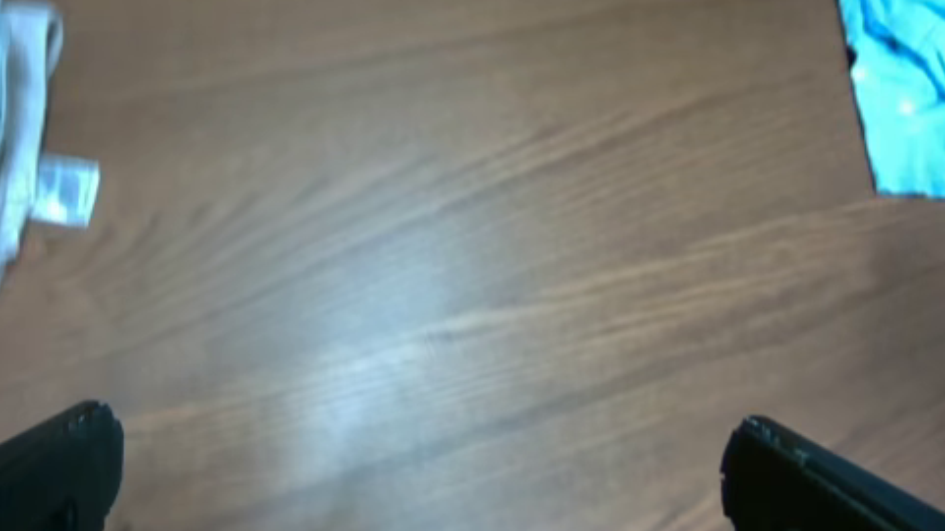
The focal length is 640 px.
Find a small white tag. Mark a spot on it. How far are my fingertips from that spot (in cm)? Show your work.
Where the fingertips would meet: pixel (420, 438), depth ≈ 9.5 cm
Small white tag: pixel (67, 177), depth ≈ 41.4 cm
Ahead = object depth − fingertip depth = 41.4 − 9.5 = 31.9 cm
Right of the fingertips ≈ -23.3 cm
Down from the fingertips ≈ -5.6 cm
Straight-line distance = √(ahead² + right² + down²) = √(31.9² + (-23.3)² + (-5.6)²) = 39.9 cm
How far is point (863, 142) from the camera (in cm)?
56.2
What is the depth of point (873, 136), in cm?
56.4
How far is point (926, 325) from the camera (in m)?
0.512
